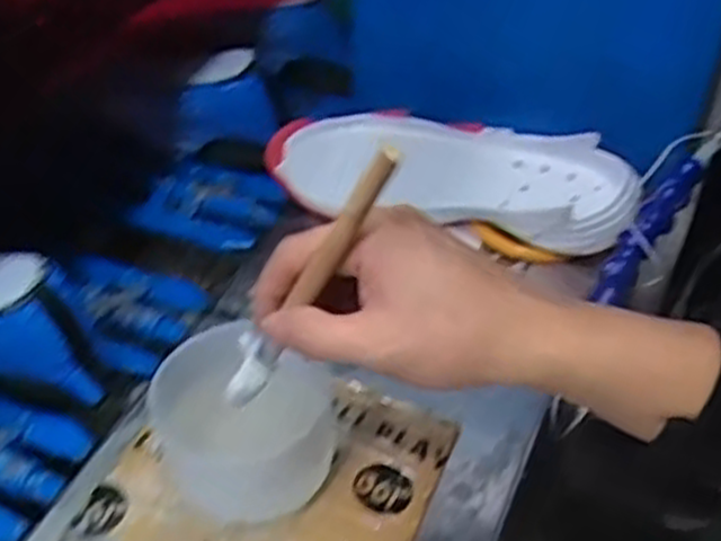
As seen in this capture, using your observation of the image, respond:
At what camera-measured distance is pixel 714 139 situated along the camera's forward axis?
23.16 inches

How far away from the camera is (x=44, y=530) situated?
1.642ft

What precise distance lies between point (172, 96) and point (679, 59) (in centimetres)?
42.1

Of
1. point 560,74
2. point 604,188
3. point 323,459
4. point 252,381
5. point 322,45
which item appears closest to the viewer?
point 252,381

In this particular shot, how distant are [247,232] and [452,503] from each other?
1.017ft

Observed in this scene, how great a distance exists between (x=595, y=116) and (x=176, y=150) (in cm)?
37.3

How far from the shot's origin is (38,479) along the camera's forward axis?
1.827 feet

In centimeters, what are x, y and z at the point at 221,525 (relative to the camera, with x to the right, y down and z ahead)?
(-7.5, 13.8, 48.3)

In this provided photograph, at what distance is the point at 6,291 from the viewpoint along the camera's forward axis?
0.549 metres

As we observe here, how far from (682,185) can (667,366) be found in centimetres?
24.3

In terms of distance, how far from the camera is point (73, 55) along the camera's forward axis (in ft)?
3.020

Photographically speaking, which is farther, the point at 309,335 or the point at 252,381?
the point at 252,381

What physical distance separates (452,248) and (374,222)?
0.036m

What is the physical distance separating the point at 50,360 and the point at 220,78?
306 millimetres

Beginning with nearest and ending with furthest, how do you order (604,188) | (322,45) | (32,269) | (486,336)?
(486,336), (32,269), (604,188), (322,45)

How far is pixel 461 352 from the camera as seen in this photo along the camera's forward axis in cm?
37.0

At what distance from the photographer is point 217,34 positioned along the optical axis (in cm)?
90.4

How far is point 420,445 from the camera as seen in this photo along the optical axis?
524mm

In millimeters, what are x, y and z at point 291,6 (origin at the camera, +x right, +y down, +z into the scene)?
(-65, -249, 839)

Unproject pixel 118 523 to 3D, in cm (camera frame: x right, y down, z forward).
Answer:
(-13.3, 13.9, 49.2)

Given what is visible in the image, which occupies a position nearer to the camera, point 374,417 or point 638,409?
point 638,409

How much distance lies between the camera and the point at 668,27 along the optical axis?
66.3 cm

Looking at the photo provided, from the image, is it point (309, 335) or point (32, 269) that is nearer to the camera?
point (309, 335)
